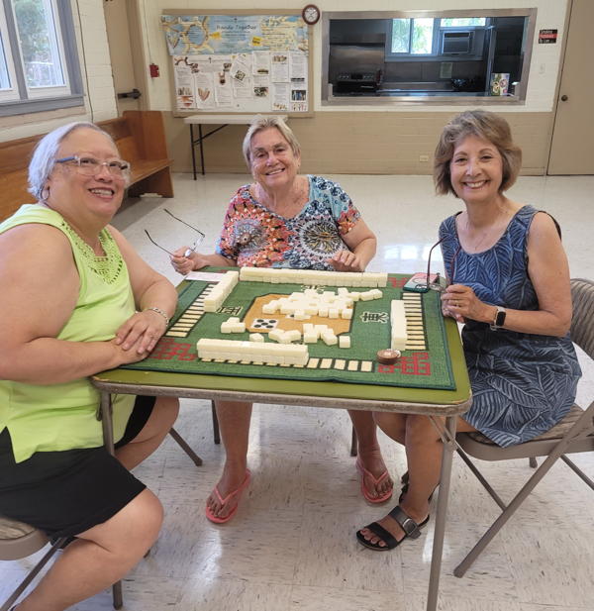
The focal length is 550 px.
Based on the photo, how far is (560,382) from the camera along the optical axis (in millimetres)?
1609

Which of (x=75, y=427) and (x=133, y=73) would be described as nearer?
(x=75, y=427)

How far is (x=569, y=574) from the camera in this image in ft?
5.40

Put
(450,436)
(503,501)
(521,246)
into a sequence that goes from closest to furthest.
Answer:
(450,436)
(521,246)
(503,501)

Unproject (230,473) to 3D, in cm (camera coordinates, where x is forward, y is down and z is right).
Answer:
(193, 59, -23)

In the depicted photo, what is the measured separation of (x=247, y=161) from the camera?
2186mm

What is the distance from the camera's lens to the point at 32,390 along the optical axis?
1.31m

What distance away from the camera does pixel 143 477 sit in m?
2.08

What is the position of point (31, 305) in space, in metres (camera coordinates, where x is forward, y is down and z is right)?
(1.21, 0.00, -0.58)

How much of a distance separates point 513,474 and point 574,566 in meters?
0.43

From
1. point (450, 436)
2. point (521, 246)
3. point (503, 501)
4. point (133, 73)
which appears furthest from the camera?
point (133, 73)

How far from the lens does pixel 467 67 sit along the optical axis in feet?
26.6

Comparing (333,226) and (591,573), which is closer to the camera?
(591,573)

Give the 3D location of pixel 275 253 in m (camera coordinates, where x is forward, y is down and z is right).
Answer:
(2.16, -0.20, -0.08)

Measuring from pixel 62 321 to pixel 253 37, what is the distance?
22.5 ft

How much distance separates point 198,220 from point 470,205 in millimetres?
4222

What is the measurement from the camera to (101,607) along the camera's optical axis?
1563mm

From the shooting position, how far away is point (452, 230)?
1863 mm

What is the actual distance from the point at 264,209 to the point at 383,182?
17.7 ft

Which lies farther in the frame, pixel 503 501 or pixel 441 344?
pixel 503 501

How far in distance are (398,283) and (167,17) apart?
265 inches

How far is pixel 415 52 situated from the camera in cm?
810

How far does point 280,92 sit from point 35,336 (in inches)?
270
